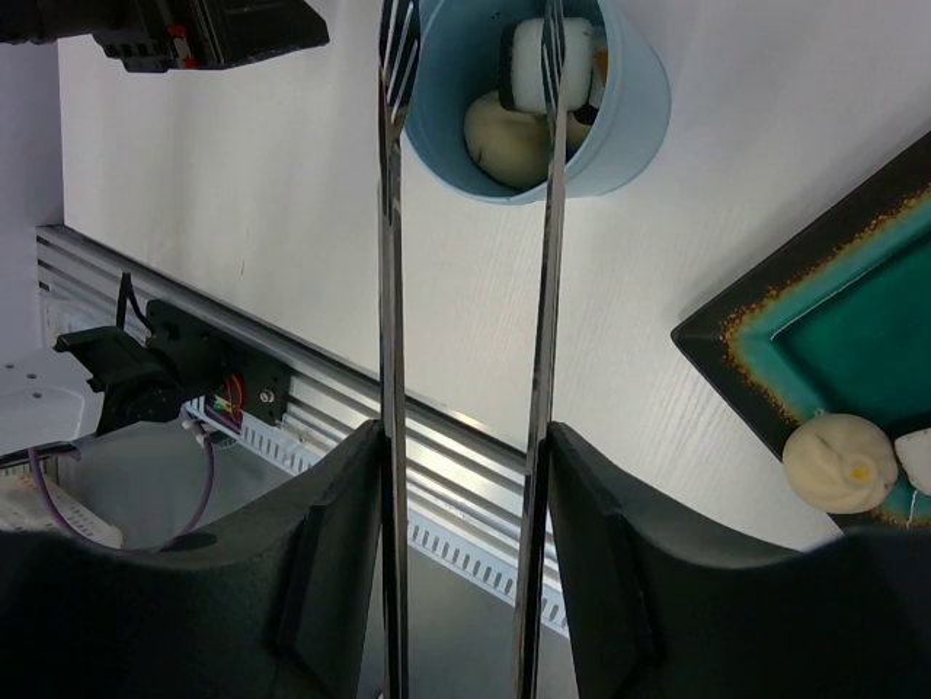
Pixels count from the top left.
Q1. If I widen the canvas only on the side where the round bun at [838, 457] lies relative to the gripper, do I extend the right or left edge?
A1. right

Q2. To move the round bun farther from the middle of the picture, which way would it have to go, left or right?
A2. right

